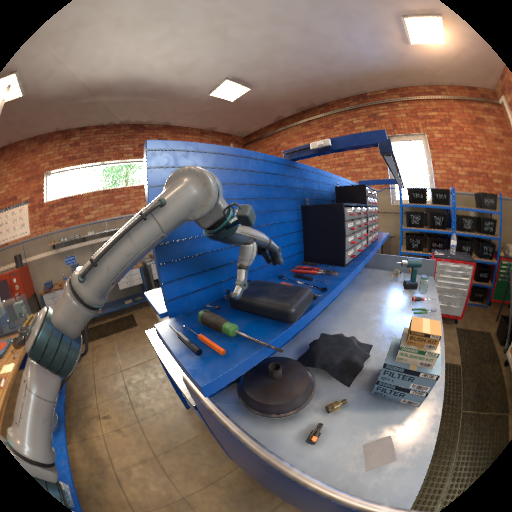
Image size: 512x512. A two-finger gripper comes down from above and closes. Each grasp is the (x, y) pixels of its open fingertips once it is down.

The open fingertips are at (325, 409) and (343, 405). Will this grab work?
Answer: No

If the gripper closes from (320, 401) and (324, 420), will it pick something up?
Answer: No

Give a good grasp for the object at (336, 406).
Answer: [[333, 400], [339, 415]]

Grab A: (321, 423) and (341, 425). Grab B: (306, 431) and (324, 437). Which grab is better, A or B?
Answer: B

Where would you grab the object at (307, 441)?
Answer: [[307, 431], [323, 436]]

